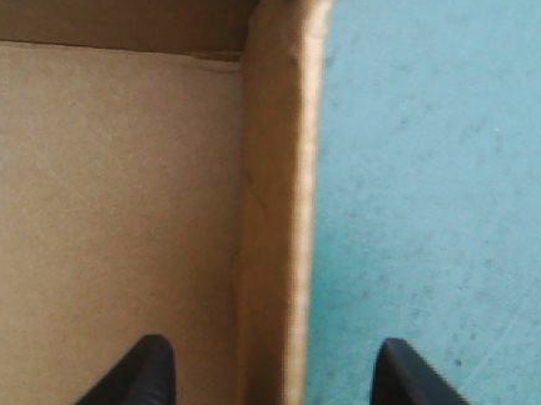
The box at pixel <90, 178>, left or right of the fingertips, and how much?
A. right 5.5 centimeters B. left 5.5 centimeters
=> B
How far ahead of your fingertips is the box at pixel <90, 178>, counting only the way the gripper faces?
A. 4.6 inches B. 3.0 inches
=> B
